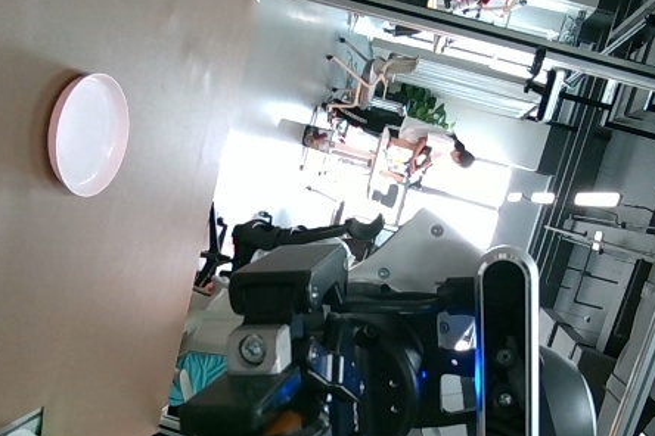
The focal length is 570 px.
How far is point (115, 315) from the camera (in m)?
1.143
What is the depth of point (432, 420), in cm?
29.6
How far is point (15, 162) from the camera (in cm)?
74.1
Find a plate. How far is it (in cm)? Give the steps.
Position in the image: (87, 134)
Endpoints: (89, 75), (89, 196)
Span in the image = 196 − 75 = 121 px
Actual span ≈ 18.5 cm
Depth = focal length × actual span ÷ span in the image = 570 × 18.5 ÷ 121 = 87.1 cm
